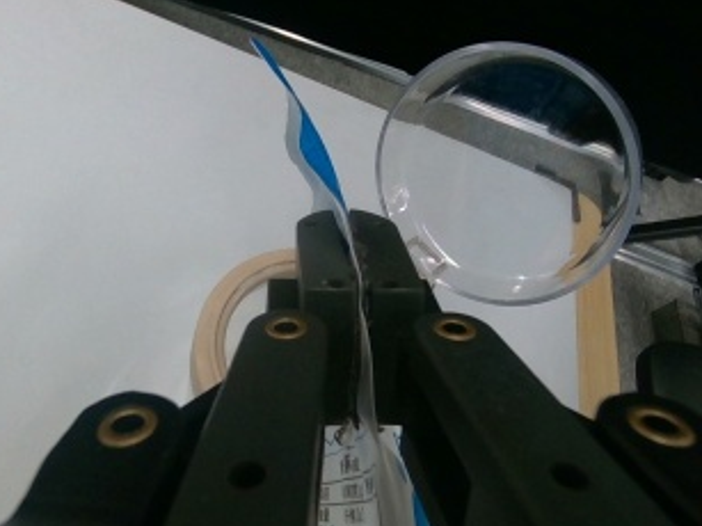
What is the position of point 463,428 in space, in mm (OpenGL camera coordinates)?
(14, -21, -63)

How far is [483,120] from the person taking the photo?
0.16m

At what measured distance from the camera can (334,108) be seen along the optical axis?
0.38 metres

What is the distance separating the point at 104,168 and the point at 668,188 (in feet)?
6.00

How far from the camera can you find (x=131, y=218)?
0.899ft

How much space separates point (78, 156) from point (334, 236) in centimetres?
24.0

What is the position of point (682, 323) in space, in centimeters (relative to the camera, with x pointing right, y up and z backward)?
(86.0, -15.8, -136.2)

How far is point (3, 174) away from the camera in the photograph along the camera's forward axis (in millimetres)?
263

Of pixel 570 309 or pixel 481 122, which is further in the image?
pixel 570 309

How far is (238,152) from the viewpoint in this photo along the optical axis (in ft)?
1.07

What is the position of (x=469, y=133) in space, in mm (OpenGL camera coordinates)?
(39, 42, -166)

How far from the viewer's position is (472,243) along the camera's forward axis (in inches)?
6.88

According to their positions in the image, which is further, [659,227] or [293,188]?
[659,227]

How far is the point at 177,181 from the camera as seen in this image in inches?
11.73

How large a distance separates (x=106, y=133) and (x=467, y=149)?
0.24 meters

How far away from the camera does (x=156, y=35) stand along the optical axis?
0.36m

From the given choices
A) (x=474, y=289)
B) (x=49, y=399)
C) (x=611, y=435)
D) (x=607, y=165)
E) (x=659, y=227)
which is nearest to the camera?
(x=611, y=435)

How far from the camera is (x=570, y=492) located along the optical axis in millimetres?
52

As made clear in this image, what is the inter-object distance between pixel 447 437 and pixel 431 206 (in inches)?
4.60

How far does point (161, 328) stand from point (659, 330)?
139.6 cm

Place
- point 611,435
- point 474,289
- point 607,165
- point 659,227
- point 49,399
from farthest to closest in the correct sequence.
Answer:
point 659,227 → point 49,399 → point 474,289 → point 607,165 → point 611,435

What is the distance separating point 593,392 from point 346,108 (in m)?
0.26

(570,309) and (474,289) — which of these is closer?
(474,289)
